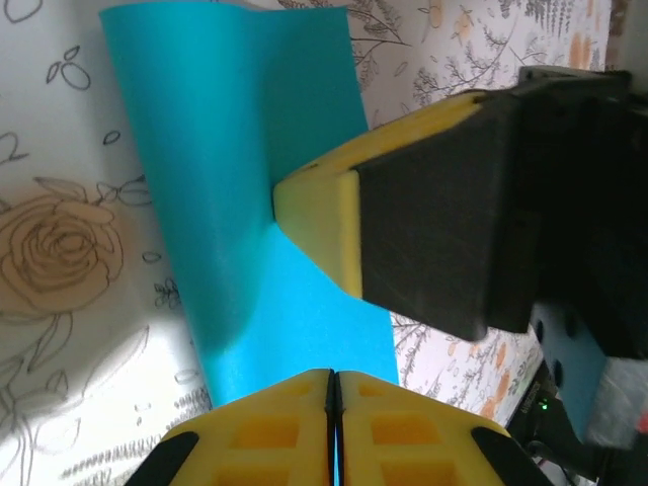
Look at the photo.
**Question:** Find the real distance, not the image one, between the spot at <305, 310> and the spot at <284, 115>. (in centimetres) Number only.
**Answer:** 6.7

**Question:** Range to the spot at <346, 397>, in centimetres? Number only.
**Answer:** 7.4

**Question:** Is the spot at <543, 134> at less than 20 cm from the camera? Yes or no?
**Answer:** yes

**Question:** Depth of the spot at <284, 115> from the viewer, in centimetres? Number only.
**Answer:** 12.3

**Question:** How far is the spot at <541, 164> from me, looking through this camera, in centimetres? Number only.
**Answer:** 8.6

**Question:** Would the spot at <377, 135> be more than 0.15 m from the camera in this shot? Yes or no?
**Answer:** no

